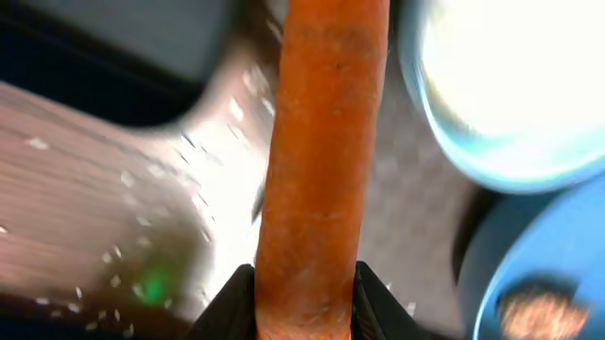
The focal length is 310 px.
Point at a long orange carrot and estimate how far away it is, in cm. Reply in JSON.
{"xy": [321, 142], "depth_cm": 7.0}
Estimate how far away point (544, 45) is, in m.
0.154
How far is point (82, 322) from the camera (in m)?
0.190
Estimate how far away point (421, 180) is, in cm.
17.8
